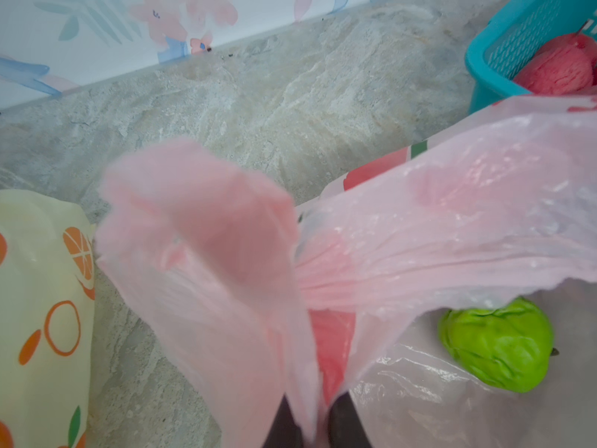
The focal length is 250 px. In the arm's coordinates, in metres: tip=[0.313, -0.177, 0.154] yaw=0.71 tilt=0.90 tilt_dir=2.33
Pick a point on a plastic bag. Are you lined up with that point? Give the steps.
Plastic bag: at (29, 294)
Going straight down, the gripper lands at: (317, 369)
Gap right in the picture ≈ -0.181 m
Gap up in the picture ≈ 0.036 m
Picture right, in the arm's axes = (cos(yaw), sin(yaw)) = (cos(0.71), sin(0.71)) = (0.758, 0.652)
Picture up, in the arm's axes = (-sin(yaw), cos(yaw)) = (-0.652, 0.758)
Move = gap right × picture right + gap up × picture up = -0.181 × (0.758, 0.652) + 0.036 × (-0.652, 0.758) = (-0.161, -0.091) m
Goal = tip + move = (0.313, -0.177) + (-0.161, -0.091) = (0.152, -0.268) m
Distance to move = √((-0.161)² + (-0.091)²) = 0.185 m
Lined up (within 0.02 m)? 0.185 ≥ 0.02, so no
